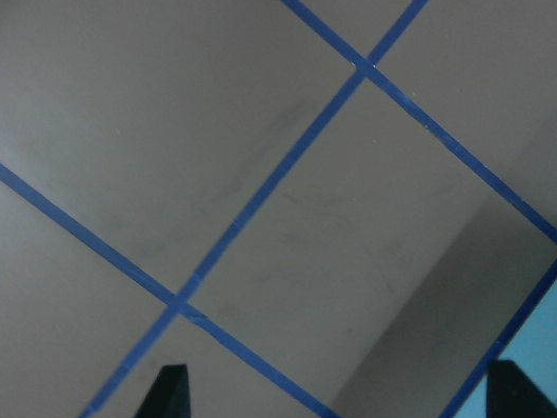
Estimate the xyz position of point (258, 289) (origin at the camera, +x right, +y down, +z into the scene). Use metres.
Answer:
(-0.016, 0.064, 0.393)

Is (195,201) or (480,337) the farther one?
(480,337)

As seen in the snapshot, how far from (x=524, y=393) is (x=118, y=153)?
1.067 ft

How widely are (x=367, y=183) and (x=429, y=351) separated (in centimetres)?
15.1

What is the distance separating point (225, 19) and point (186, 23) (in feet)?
0.097

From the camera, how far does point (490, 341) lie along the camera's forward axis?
41.4cm

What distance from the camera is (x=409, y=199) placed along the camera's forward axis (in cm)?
39.8

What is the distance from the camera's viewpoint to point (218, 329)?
0.393 meters

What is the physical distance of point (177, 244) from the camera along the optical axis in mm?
385

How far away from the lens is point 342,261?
15.66 inches

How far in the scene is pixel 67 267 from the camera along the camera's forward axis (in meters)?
0.379

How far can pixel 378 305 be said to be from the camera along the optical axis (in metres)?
0.403

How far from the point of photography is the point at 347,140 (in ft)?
1.280

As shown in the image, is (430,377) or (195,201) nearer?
(195,201)

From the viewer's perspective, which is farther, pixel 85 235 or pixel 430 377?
pixel 430 377

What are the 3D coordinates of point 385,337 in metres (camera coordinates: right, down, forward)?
(0.089, 0.107, 0.406)

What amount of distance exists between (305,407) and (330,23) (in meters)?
0.311

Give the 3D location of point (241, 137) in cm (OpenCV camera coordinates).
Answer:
(-2.9, -5.6, 38.3)

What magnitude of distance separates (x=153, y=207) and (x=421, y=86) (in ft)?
0.770

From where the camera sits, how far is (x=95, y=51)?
14.48 inches
